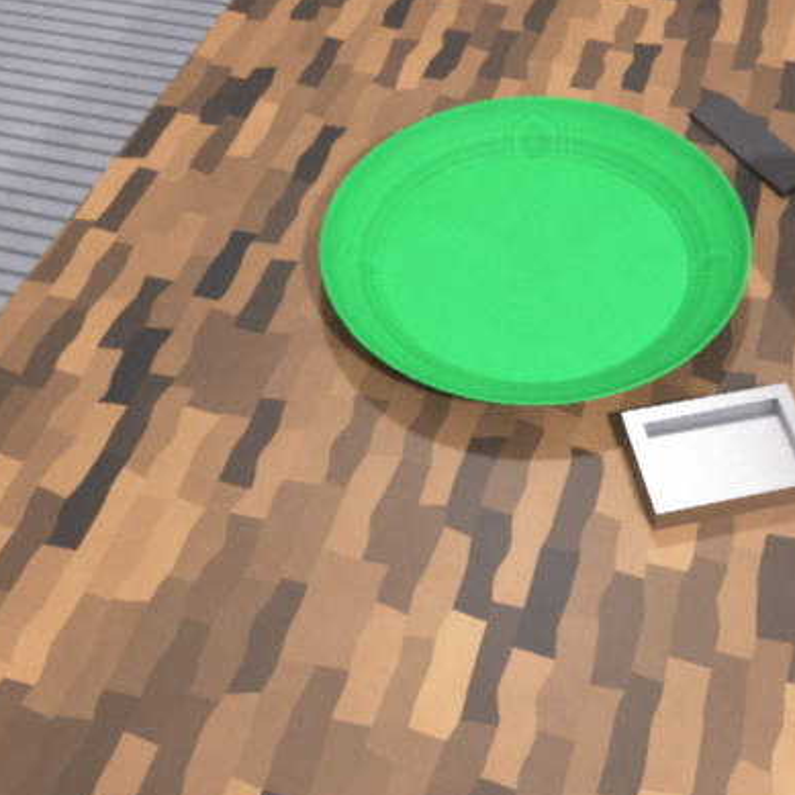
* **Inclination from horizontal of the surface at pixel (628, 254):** 0 degrees
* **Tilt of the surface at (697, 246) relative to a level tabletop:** 34 degrees
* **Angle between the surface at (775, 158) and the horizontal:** 0 degrees
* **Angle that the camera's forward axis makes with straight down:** 37 degrees
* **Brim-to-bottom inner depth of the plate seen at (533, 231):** 2.1 centimetres
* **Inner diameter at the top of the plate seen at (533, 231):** 21.1 centimetres
